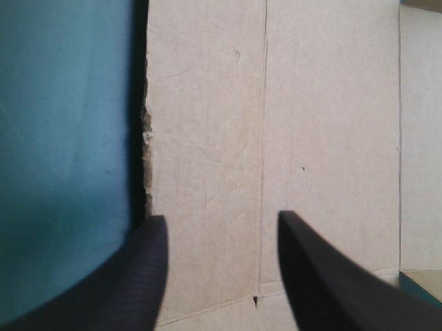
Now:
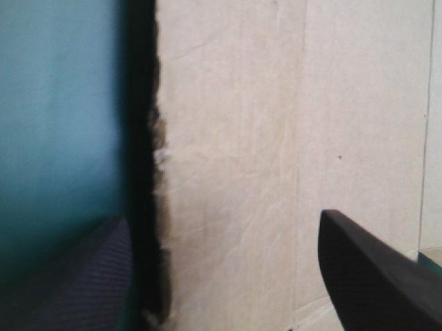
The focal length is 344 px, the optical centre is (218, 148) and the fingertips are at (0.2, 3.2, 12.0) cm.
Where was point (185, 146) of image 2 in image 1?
[164, 133]
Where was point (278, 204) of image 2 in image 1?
[242, 191]
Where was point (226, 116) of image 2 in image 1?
[196, 120]
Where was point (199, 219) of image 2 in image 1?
[173, 181]
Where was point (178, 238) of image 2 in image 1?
[157, 189]
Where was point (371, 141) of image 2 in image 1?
[335, 160]
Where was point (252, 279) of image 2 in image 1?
[217, 238]
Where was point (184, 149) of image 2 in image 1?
[163, 135]
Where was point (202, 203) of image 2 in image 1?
[176, 172]
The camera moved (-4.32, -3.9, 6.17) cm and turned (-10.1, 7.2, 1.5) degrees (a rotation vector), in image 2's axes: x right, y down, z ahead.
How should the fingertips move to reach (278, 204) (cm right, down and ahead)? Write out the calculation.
In image 1: (242, 191)
Lens distortion: small
Corrected for the turn = (242, 191) rotated by (10.1, -7.2, -1.5) degrees = (199, 130)
Shift in x = 199 - 278 = -79 px
Pixels from centre = 199 - 218 = -19 px
Depth = (focal length * move right - pixels from centre * move ahead) / shift = (344 * (-4.32) - (-19) * 6.17) / (-79) = (-1486.08 - (-117.23)) / (-79) = -1368.85 / (-79) = 17.3 cm
Right of the camera = (x - centre x) * depth / focal length = (278 - 218) * 17.3 / 344 = 3.0 cm
Down from the camera = (y - centre y) * depth / focal length = (204 - 148) * 17.3 / 344 = 2.8 cm
From the fingertips = (right, down, depth) - fingertips = (3.0, 2.8, 17.3) - (0.2, 3.2, 12.0) = (2.8, -0.4, 5.3) cm
Would closing now pinch that exact spot? no
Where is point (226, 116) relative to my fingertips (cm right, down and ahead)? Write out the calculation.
In image 1: (196, 120)
Lens distortion: small
Corrected for the turn = (196, 120) rotated by (10.1, -7.2, -1.5) degrees = (149, 58)
Shift in x = 149 - 226 = -77 px
Pixels from centre = 149 - 218 = -69 px
Depth = (focal length * move right - pixels from centre * move ahead) / shift = (344 * (-4.32) - (-69) * 6.17) / (-77) = (-1486.08 - (-425.73)) / (-77) = -1060.35 / (-77) = 13.8 cm
Right of the camera = (x - centre x) * depth / focal length = (226 - 218) * 13.8 / 344 = 0.3 cm
Down from the camera = (y - centre y) * depth / focal length = (116 - 148) * 13.8 / 344 = -1.3 cm
From the fingertips = (right, down, depth) - fingertips = (0.3, -1.3, 13.8) - (0.2, 3.2, 12.0) = (0.1, -4.5, 1.8) cm
Would closing now pinch that exact spot? no
